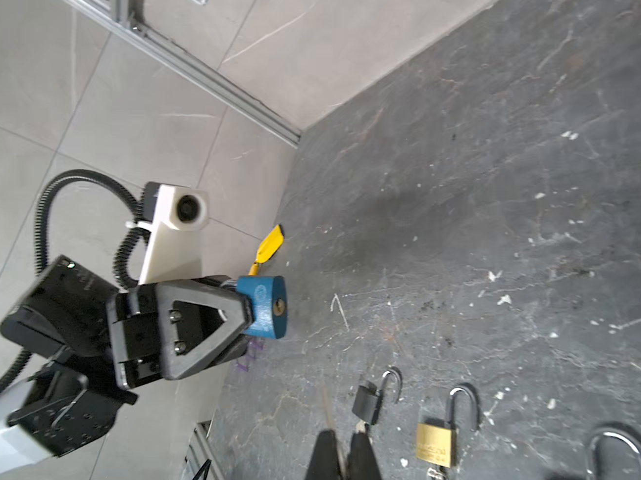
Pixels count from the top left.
### Taking depth into account, what's the distance between the surface at (630, 215) and the surface at (486, 142), in m? Leave out the unit.
0.159

### How far is the thin key at pixel (328, 406) from me, looking through this camera, in m? Leave out the unit.
0.396

### What's the distance from my viewpoint to the surface at (99, 228), in m? Leave out the unit.
0.717

